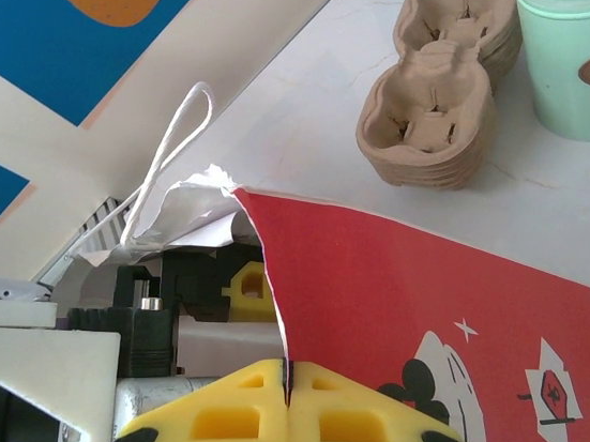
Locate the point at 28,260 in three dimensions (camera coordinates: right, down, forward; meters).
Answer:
(-0.501, 0.074, 0.769)

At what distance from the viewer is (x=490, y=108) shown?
0.352 metres

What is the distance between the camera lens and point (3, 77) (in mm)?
585

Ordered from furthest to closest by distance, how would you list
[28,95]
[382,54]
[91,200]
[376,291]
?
1. [91,200]
2. [28,95]
3. [382,54]
4. [376,291]

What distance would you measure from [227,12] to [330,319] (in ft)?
2.302

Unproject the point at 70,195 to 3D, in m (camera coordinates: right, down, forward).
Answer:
(-0.401, -0.046, 0.736)

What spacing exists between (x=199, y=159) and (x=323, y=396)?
0.634 metres

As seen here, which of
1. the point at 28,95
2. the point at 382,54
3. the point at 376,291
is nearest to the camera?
the point at 376,291

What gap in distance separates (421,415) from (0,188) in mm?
789

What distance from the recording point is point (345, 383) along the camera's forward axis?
3.07 inches

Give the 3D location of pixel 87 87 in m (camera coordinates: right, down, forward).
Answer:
(-0.324, -0.209, 0.648)

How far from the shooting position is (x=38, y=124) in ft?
2.110

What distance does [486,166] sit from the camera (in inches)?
16.05

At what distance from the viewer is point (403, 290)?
0.133 meters

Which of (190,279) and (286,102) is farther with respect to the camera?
(286,102)

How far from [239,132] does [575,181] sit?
445mm

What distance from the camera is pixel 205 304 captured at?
150 millimetres

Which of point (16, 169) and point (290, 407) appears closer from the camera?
point (290, 407)

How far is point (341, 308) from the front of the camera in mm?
111

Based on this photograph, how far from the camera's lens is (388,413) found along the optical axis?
0.068 meters

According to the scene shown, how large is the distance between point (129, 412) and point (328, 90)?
54.8 centimetres

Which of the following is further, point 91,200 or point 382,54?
point 91,200

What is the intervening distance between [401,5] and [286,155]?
257 mm
